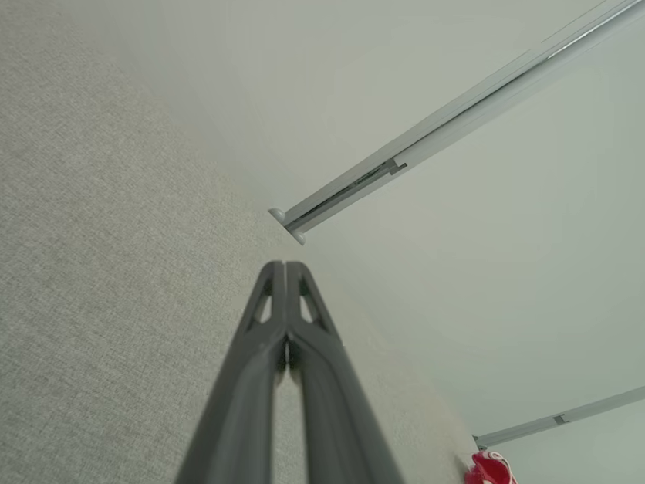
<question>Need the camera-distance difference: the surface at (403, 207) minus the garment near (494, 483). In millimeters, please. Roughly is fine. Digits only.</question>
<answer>319</answer>
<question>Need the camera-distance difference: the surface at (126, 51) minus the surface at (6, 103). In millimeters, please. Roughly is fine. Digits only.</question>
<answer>417</answer>
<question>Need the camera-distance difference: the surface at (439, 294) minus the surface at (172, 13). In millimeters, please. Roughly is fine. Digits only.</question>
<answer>358</answer>
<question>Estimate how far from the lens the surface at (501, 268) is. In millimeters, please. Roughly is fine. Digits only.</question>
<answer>914</answer>
